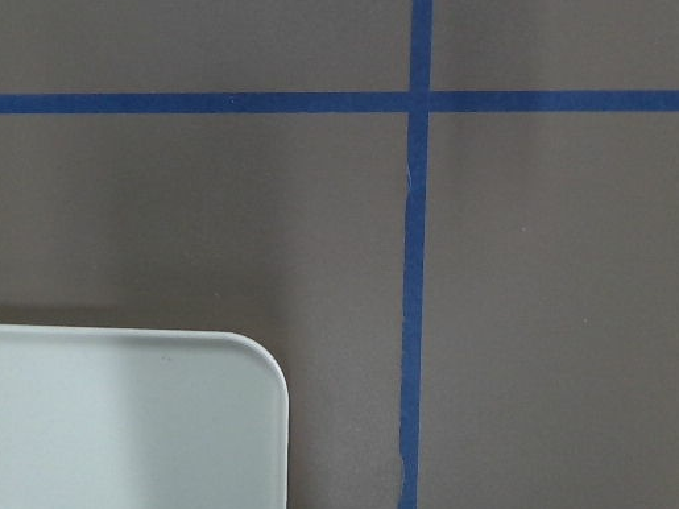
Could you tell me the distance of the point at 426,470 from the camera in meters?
0.324

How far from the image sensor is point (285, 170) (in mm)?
306

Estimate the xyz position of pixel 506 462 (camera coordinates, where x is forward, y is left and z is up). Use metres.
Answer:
(0.323, -0.087, -0.108)

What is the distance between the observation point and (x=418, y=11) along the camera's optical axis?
296 mm

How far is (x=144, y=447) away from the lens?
0.321 meters

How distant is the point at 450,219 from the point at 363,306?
62 mm

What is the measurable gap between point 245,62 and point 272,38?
0.057ft

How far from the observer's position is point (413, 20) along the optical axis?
0.297 meters

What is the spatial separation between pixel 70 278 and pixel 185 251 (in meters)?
0.064

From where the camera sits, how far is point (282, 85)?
0.302 metres

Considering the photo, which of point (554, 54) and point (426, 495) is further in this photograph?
point (426, 495)

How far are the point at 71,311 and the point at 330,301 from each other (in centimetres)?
13.8

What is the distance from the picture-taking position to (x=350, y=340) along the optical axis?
31.6cm

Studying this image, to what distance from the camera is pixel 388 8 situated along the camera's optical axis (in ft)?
0.973

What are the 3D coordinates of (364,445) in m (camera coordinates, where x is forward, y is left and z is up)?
(0.323, -0.013, -0.101)

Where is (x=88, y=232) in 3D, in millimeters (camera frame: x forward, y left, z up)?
(311, 131, 11)

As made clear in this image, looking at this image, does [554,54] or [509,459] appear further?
[509,459]

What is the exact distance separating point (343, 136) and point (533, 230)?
105 mm

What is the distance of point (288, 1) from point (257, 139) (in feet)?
0.223

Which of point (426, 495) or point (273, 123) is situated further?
point (426, 495)

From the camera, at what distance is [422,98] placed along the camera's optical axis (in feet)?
0.988
